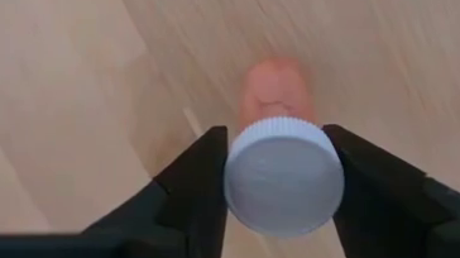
[request] Tell me how wide the white cap at (283, 173) is. Measure in centimeters.
[reply] 2.5
[request] Tell me the distance from the viewpoint to the white cap at (283, 173). Measure in centimeters.
[reply] 8.4
